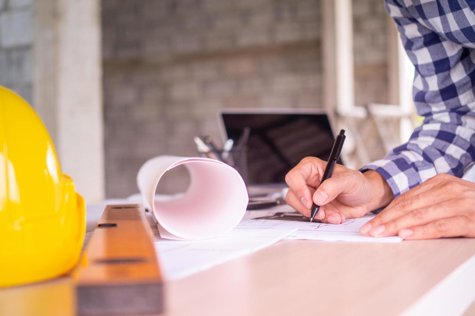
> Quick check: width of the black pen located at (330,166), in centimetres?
1.0 cm
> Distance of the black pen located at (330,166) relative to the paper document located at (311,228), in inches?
4.6 in
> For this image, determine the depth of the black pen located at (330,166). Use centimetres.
97.4 cm
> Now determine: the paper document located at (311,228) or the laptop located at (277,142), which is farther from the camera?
The laptop
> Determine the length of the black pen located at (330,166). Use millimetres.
144 mm
